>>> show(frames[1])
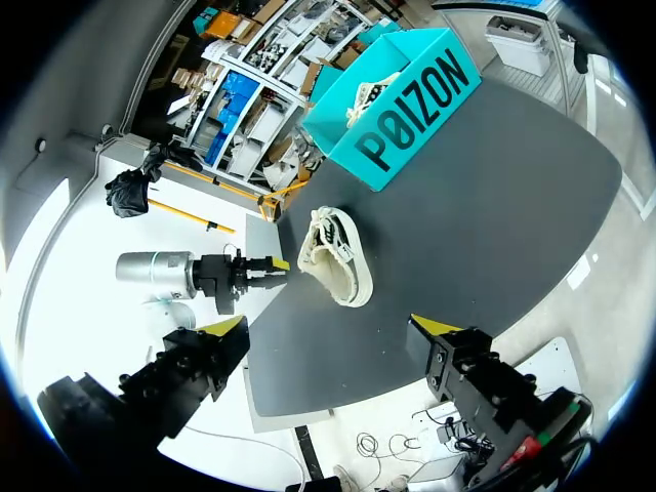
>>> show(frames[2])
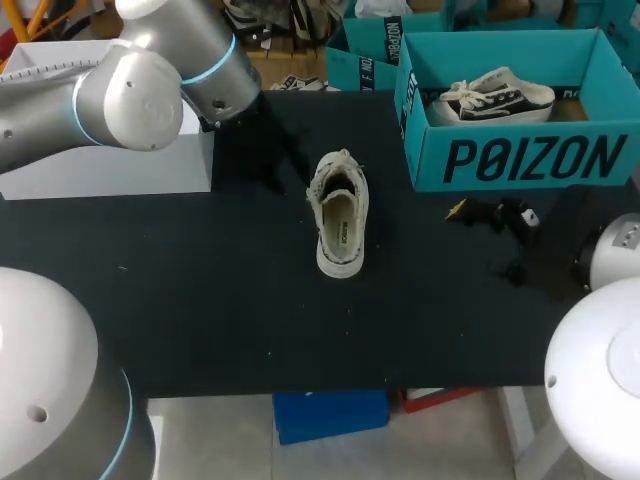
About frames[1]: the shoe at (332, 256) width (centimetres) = 13.3
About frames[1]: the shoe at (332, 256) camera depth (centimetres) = 42.1
